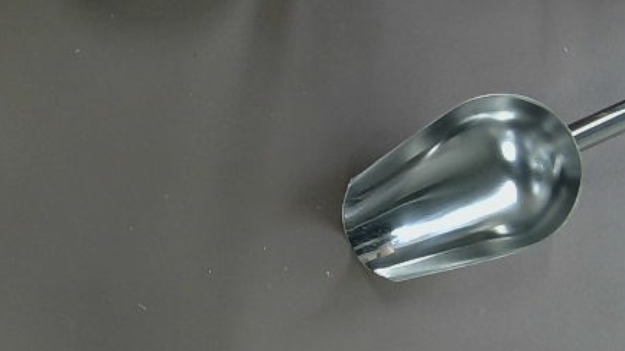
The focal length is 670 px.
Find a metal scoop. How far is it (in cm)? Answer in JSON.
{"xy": [481, 184], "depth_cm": 41.4}
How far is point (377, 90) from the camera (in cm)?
45.3
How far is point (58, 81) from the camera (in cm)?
44.2
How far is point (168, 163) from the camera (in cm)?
43.7
